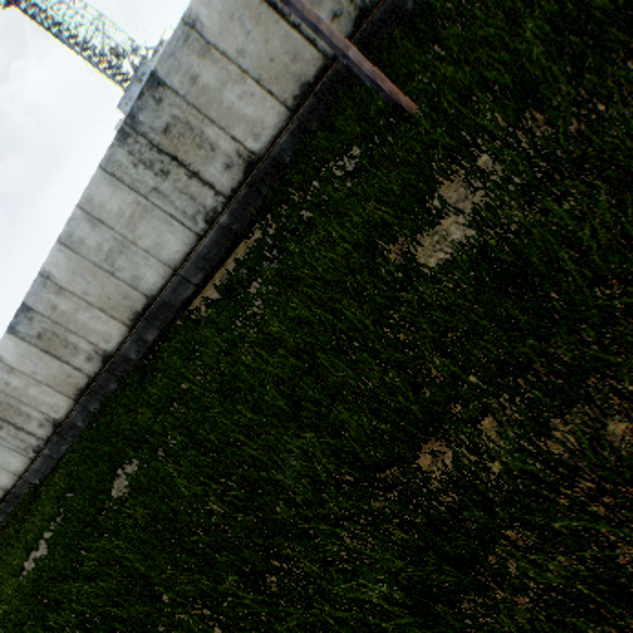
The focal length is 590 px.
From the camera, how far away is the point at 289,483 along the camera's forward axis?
19.9 ft

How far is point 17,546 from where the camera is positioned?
654 inches

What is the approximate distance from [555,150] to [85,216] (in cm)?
1187

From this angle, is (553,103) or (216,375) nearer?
(553,103)

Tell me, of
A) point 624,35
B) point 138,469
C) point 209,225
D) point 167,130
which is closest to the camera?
point 624,35

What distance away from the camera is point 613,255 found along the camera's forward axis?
417cm

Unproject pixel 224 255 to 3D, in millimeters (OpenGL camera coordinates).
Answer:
(-2574, 1597, -16044)

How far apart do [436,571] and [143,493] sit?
23.7 ft

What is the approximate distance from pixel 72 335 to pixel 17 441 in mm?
5510

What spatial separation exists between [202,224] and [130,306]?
10.8ft

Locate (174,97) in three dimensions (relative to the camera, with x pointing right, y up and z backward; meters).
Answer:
(-3.16, 4.67, -13.24)

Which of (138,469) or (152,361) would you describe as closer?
(138,469)

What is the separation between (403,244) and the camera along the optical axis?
7.56m

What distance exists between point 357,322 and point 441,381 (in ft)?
5.12

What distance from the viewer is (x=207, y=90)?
43.3ft

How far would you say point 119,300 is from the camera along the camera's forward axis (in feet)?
52.4

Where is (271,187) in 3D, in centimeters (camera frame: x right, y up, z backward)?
(-109, 282, -1366)

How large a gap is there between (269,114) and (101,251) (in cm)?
551

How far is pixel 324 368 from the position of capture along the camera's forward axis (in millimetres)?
6549

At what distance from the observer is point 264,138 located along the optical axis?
1379cm

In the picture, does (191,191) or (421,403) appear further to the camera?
(191,191)

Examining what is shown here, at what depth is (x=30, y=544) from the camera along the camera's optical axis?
1541 cm

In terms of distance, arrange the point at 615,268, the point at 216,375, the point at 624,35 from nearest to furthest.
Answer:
the point at 615,268 → the point at 624,35 → the point at 216,375
